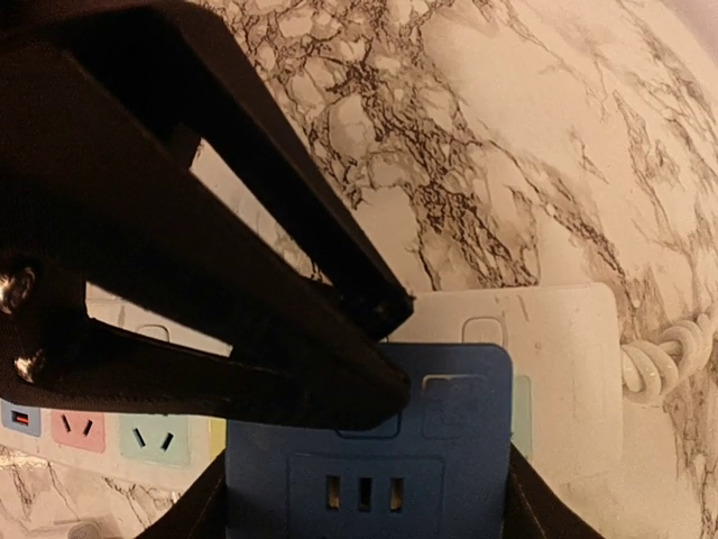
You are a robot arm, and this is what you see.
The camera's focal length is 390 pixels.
[request] offset fingertips→the cube at (449, 449), gripper frame, all three axes
(in millimeters) Use signs: + is right and up and forward.
[reply] [19, 24, -14]
